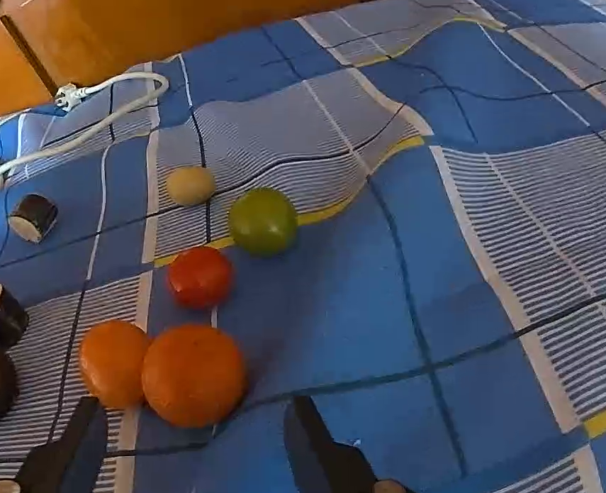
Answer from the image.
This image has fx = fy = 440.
how far between point x=113, y=306 and point x=346, y=177
Answer in centimetres. 14.6 cm
Now find how far point x=191, y=315 is from the big orange seen at x=194, y=374. Answer in centimetres. 5.9 cm
Between the big orange seen at x=194, y=374 and point x=304, y=92, what's closest to the camera? The big orange seen at x=194, y=374
Checking: how far is point x=429, y=347 from my camera right now? Answer in centimetres. 15.9 cm
Depth estimate for point x=346, y=177, please. Answer in centimetres. 24.2 cm
Quick one: depth of point x=191, y=315? Answer in centimetres. 19.7 cm
Measure how far point x=304, y=92 and point x=473, y=192 are from each other. Answer in centimetres. 16.3 cm
Estimate how far from the lens point x=473, y=192 is. Answer in centimetres. 21.2 cm
